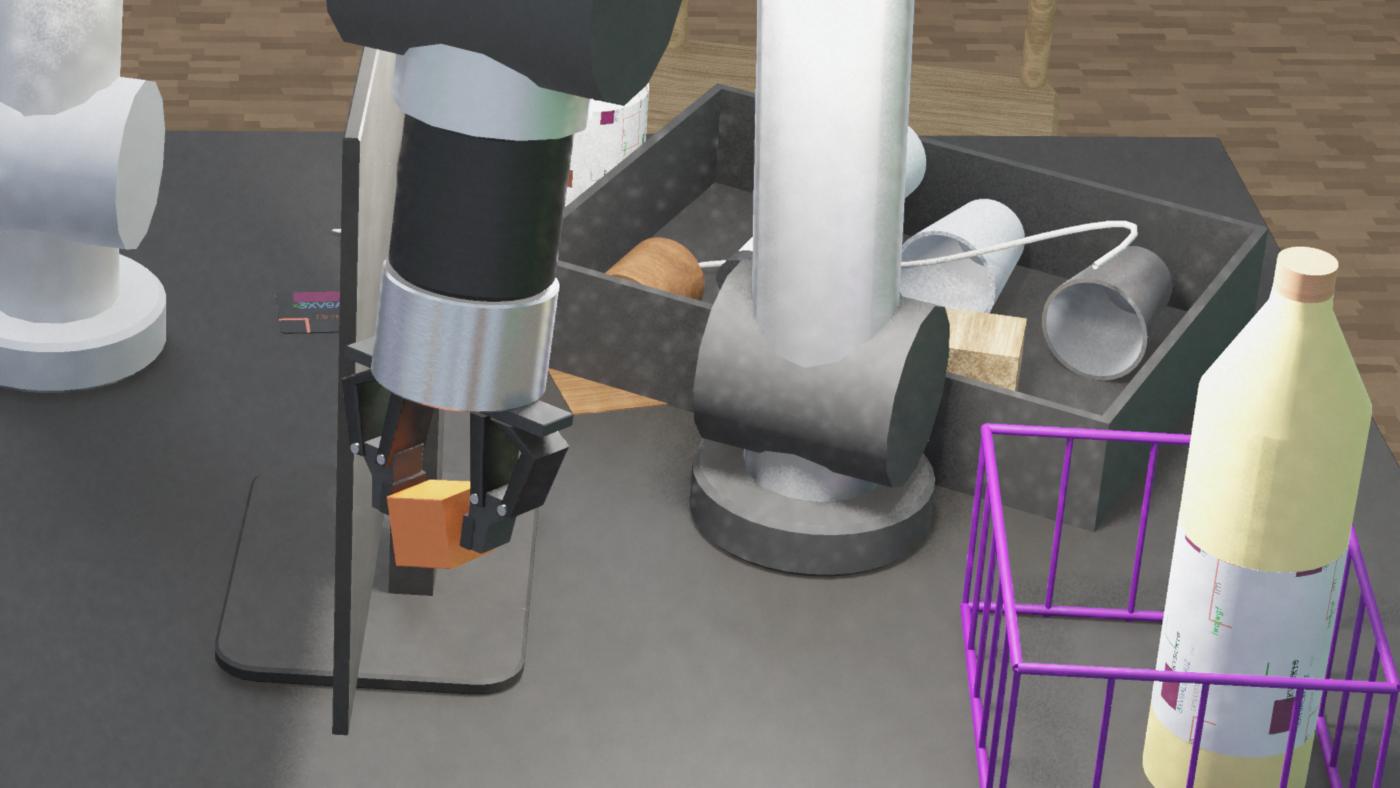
I'd like to know the distance between the block at (430,524) and the cup at (967,274). Use a full sentence. -> The block at (430,524) and the cup at (967,274) sit about 0.90 meters from each other.
Which one is more distant from the lens: the cup at (967,274) or the bottle at (1261,537)? Use a full sentence. -> Between the cup at (967,274) and the bottle at (1261,537), the greater distance from the camera belongs to the cup.
is the point at (1036,495) more distant from the lens than the block at (430,524) -> yes
Next, the distance between the bottle at (1261,537) and the point at (1208,9). Use a full sentence. -> The distance separating the bottle at (1261,537) and the point at (1208,9) is roughly 3.42 meters.
Give me the range from the camera to the point at (729,60). Use a full sentence. -> Looking through the camera, the point at (729,60) is about 3.81 meters away.
What depth would a depth sensor at the camera report for the point at (135,23)? Use a full sentence. -> The camera sees the point at (135,23) at a depth of 4.91 meters.
which is deeper the point at (999,621) or the point at (1208,9)
Use a full sentence. -> Between the point at (999,621) and the point at (1208,9), the greater distance from the camera belongs to the point at (1208,9).
Estimate, in the real 3D scene, the distance from the point at (135,23) to the point at (1304,731). Use a full sentence. -> distance from the point at (135,23) to the point at (1304,731) is roughly 3.24 meters
